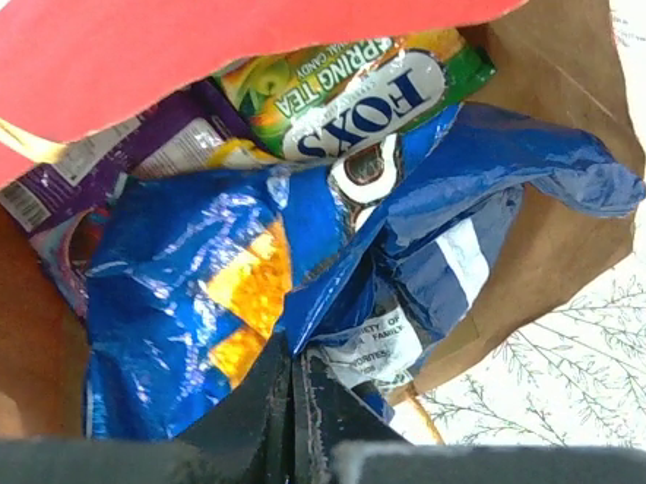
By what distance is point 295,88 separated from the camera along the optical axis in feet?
0.983

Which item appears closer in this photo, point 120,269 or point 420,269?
point 420,269

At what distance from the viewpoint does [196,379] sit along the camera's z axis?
224mm

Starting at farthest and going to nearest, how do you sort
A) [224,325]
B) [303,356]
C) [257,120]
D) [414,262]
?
[257,120], [224,325], [414,262], [303,356]

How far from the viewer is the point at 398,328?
146mm

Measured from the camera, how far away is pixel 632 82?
284mm

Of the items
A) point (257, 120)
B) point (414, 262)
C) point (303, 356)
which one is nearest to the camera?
point (303, 356)

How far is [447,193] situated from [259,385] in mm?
69

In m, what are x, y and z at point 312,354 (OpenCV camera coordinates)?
(-0.003, 0.024, 0.124)

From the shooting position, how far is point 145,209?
0.897 feet

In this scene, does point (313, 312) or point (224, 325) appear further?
point (224, 325)

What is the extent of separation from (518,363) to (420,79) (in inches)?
5.59

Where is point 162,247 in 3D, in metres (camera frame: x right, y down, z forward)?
(-0.071, 0.002, 0.249)

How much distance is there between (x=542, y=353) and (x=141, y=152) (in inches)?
9.05

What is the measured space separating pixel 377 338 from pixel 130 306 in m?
0.137

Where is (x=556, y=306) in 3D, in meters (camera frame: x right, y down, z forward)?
(0.102, 0.028, 0.254)

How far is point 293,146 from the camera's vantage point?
0.998 ft

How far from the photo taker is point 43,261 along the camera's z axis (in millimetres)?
325

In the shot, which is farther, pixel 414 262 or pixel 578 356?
pixel 578 356

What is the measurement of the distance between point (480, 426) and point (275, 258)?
0.121 metres

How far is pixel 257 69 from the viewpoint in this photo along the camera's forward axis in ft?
1.003

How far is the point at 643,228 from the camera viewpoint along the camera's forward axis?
0.259m

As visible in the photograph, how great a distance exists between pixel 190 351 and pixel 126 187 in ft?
0.387
